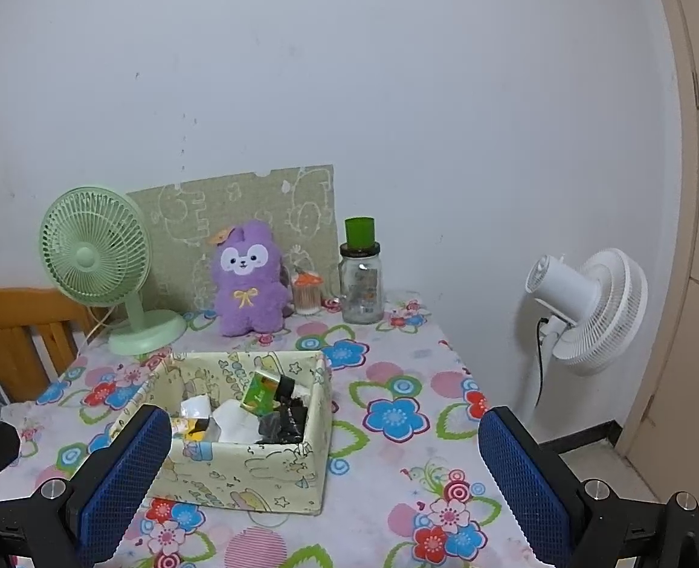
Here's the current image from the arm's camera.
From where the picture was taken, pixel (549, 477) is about 7.0 cm away.
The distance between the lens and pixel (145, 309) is 75.4 cm.
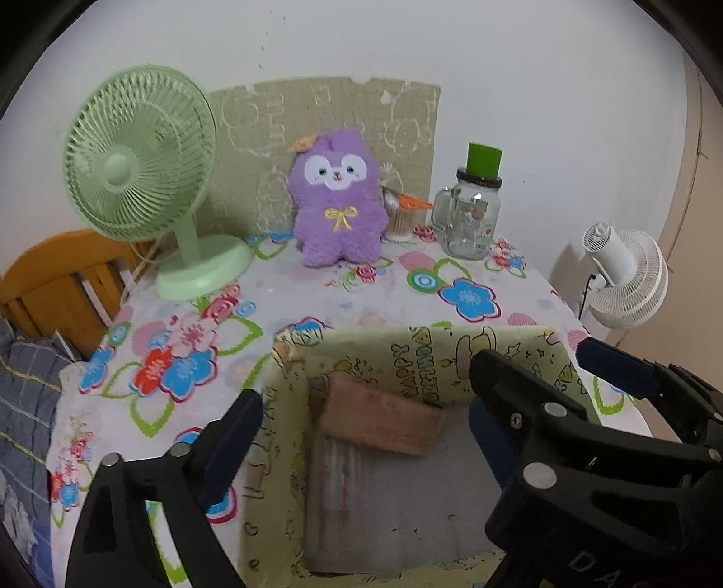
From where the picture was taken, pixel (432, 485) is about 17.2 cm away.
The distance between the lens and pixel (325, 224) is 35.6 cm.
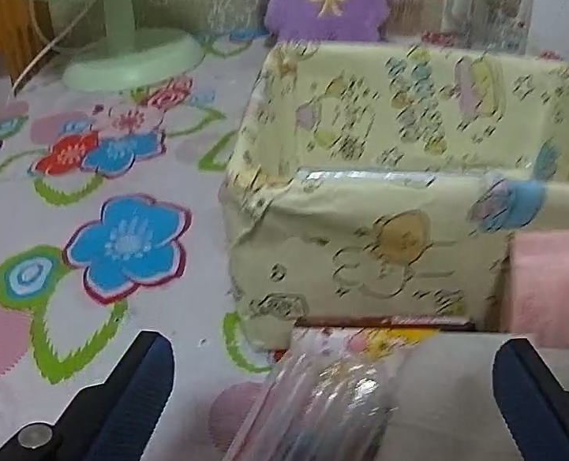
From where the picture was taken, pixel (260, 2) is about 59.1 cm away.
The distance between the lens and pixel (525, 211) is 15.7 cm.
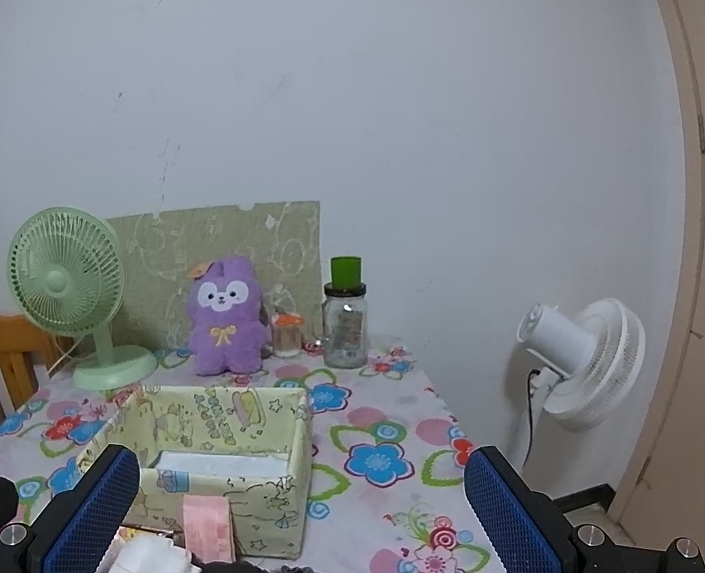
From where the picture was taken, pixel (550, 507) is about 7.6 cm away.
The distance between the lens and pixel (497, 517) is 8.6 cm.
